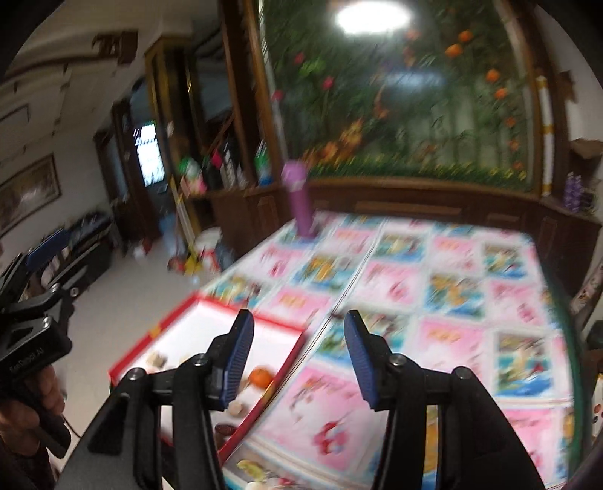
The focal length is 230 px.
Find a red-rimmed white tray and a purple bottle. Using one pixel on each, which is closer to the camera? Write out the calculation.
Red-rimmed white tray: pixel (185, 334), depth ≈ 38.2 cm
Purple bottle: pixel (294, 174), depth ≈ 59.4 cm
Comparison: 38.2 < 59.4
Answer: red-rimmed white tray
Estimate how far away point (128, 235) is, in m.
3.344
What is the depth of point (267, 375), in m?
0.270
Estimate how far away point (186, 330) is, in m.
0.389
